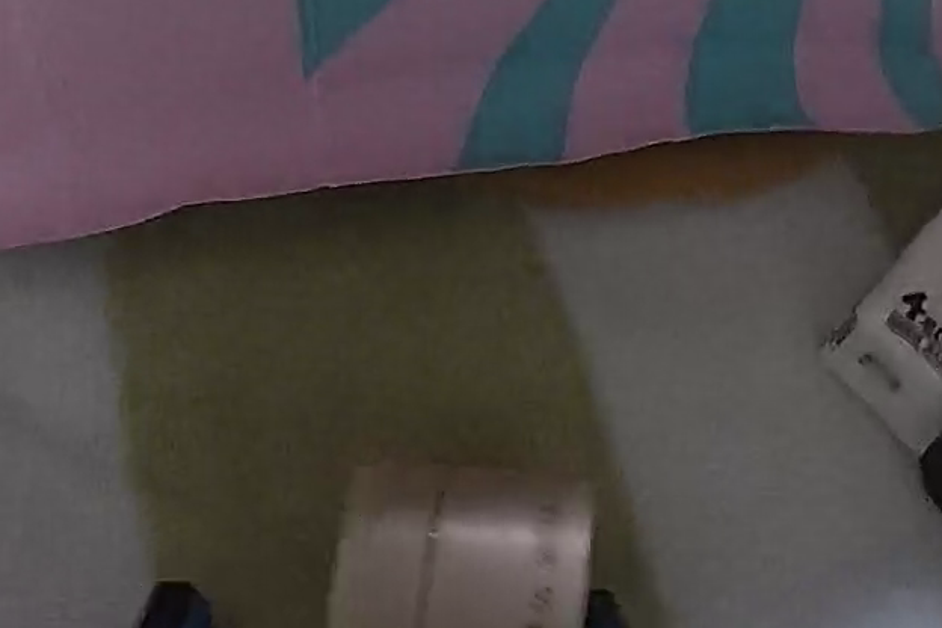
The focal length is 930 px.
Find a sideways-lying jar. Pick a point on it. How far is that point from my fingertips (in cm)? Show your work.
Where the fingertips would meet: at (382, 617), depth ≈ 13.1 cm
Sideways-lying jar: at (461, 600), depth ≈ 10.3 cm
Ahead = object depth - fingertip depth = 10.3 - 13.1 = -2.8 cm
Right of the fingertips ≈ 0.9 cm
Down from the fingertips ≈ -0.9 cm
Straight-line distance = √(ahead² + right² + down²) = √((-2.8)² + 0.9² + (-0.9)²) = 3.1 cm
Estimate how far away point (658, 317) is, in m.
0.147
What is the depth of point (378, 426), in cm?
13.9
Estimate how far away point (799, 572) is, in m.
0.126
